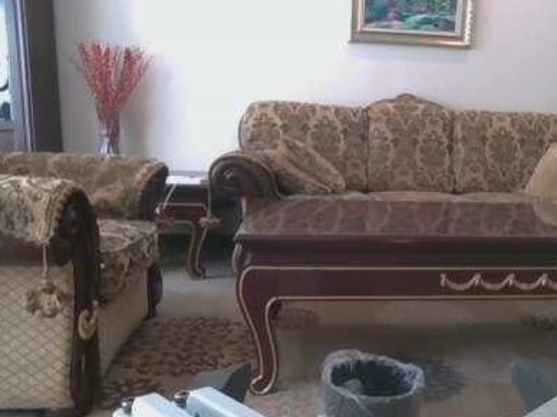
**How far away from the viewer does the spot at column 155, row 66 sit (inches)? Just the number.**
146.7

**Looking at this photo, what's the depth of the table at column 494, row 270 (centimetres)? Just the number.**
167.7

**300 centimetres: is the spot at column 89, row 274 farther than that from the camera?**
no

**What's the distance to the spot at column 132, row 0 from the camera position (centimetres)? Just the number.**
367.0

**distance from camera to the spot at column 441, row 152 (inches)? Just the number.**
135.6

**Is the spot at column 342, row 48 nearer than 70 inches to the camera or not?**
no

